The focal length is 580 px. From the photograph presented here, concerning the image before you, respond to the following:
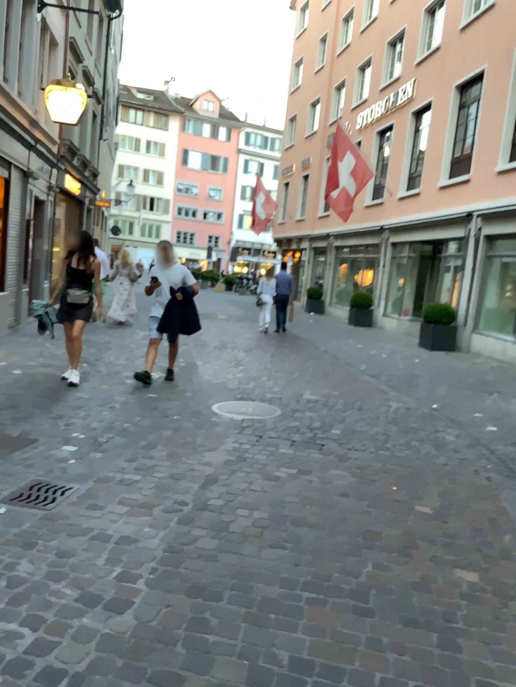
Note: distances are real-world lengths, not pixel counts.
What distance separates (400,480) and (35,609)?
8.63 ft

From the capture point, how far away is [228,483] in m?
3.69

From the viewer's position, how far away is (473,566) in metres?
2.90

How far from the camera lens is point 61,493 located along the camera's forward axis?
3279 mm

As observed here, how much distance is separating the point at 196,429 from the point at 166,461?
913 mm

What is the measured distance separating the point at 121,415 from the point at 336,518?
2384mm

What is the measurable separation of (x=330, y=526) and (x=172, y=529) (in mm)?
870

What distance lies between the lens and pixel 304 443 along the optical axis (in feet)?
15.9

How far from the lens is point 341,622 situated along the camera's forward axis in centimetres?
228

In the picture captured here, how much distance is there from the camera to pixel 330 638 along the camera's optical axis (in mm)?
2172

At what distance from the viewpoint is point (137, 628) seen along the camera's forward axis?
6.97ft

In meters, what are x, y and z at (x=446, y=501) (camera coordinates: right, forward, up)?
(1.22, 3.73, -1.08)

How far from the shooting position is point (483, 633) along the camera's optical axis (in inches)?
91.9

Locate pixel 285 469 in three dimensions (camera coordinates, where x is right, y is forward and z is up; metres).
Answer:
(0.20, 4.07, -0.95)

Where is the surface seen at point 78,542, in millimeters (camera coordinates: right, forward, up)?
(-845, 2719, -973)

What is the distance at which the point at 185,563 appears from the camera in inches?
103
